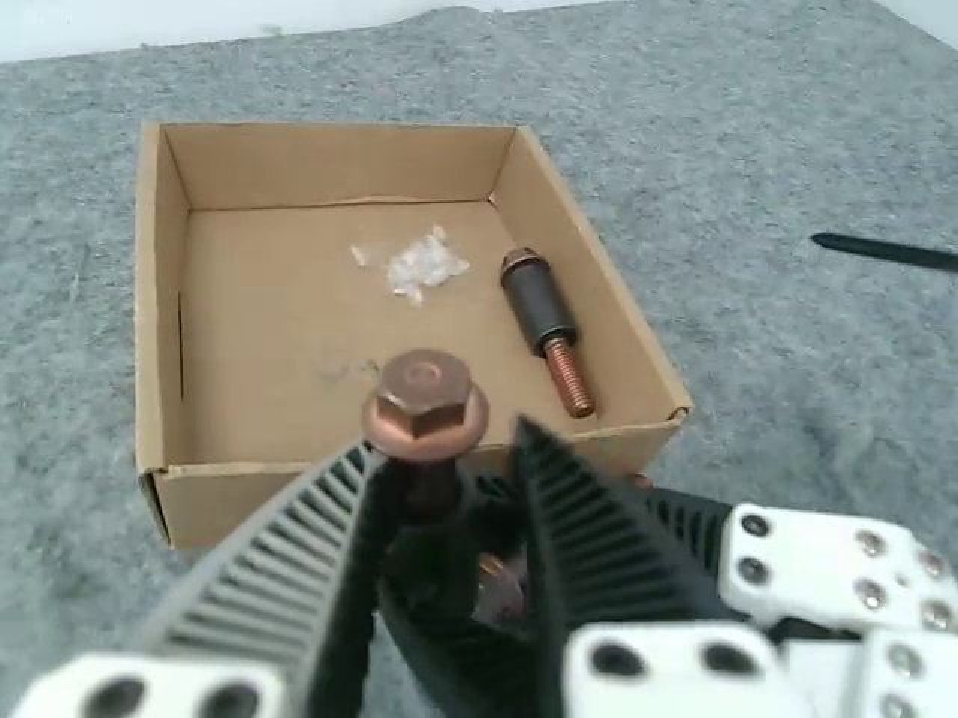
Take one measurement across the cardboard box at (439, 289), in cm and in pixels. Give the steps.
Physical size ≈ 15.3 cm
Opposite edges: (135, 341), (610, 260)
Size in pixels = √((610 − 135)² + (341 − 260)²) = 482 px
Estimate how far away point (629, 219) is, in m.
0.323
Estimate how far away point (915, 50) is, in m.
0.534
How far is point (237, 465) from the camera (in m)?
0.160
